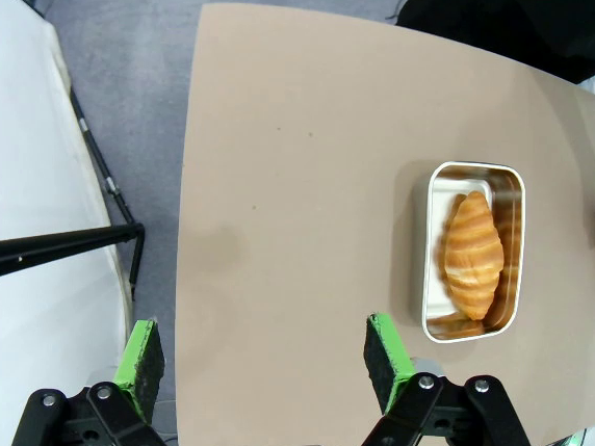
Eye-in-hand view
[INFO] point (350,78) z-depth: 39.7cm
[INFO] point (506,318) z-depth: 38.8cm
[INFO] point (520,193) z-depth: 37.5cm
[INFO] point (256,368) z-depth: 39.0cm
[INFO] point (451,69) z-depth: 41.7cm
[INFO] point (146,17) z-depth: 126.7cm
